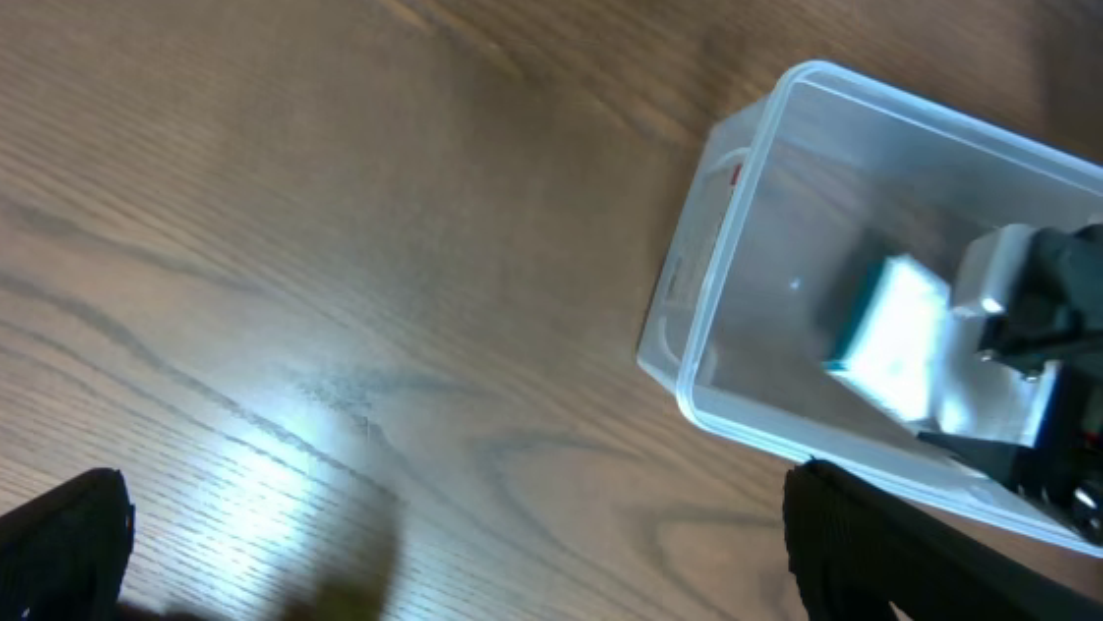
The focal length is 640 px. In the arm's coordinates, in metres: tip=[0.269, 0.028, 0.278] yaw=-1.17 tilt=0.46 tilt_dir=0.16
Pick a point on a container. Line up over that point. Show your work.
Container: at (852, 177)
Spot straight below the gripper: (419, 323)
Offset right in the image ≈ 0.275 m
Offset up in the image ≈ 0.092 m
Image right, in the arm's axes = (cos(yaw), sin(yaw)) = (cos(-1.17), sin(-1.17)) = (0.390, -0.921)
Image up, in the arm's axes = (-sin(yaw), cos(yaw)) = (0.921, 0.390)
Move = offset right × image right + offset up × image up = 0.275 × (0.390, -0.921) + 0.092 × (0.921, 0.390) = (0.192, -0.217) m
Target = tip + move = (0.269, 0.028) + (0.192, -0.217) = (0.461, -0.189) m
Distance to move = √(0.192² + (-0.217)²) = 0.290 m
Lined up to begin with (within 0.02 m)? 0.290 ≥ 0.02, so no
